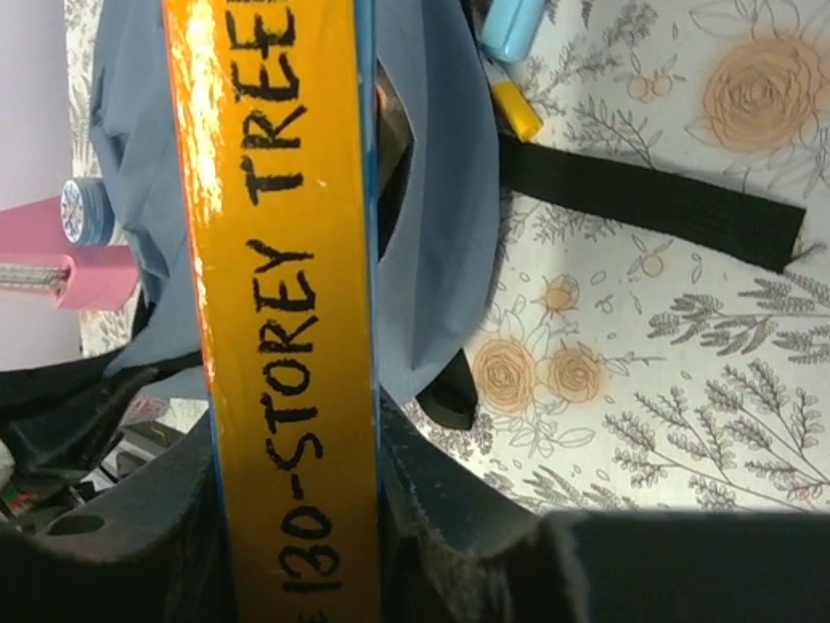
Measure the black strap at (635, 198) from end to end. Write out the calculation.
Physical size ≈ 13.1 cm
Endpoints: (501, 162), (795, 242)
Size in the image = √((795 - 501)² + (242 - 162)²) = 305 px
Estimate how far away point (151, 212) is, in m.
0.476
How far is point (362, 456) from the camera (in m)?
0.084
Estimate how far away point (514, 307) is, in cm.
35.8
